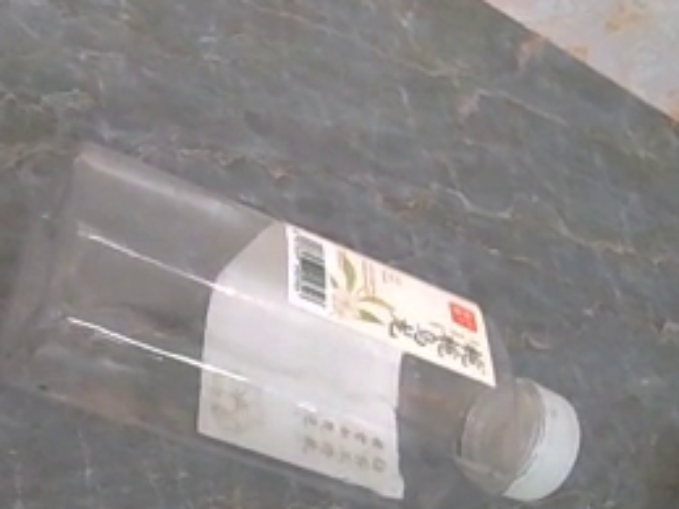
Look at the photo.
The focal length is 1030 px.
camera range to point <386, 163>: 44.8 centimetres
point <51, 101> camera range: 35.6 centimetres
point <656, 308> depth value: 51.0 centimetres
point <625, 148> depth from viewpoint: 56.5 centimetres
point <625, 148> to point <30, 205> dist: 34.2 centimetres
